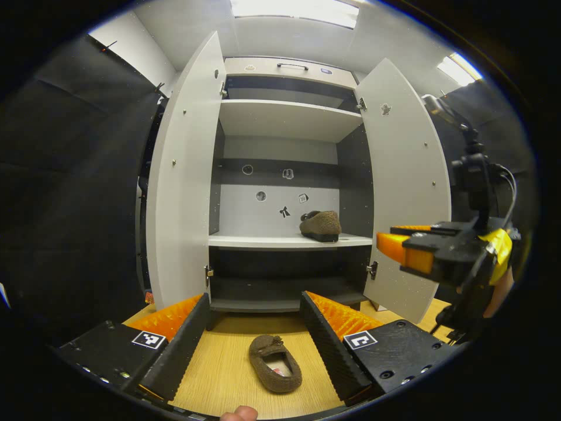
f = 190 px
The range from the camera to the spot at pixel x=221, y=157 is 67.3 cm.
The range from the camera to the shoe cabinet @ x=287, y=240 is 45.9 cm.
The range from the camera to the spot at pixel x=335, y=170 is 77.0 cm.
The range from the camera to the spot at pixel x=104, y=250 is 55.7 cm.
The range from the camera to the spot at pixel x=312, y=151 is 75.8 cm.
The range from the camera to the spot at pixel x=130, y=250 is 74.3 cm.
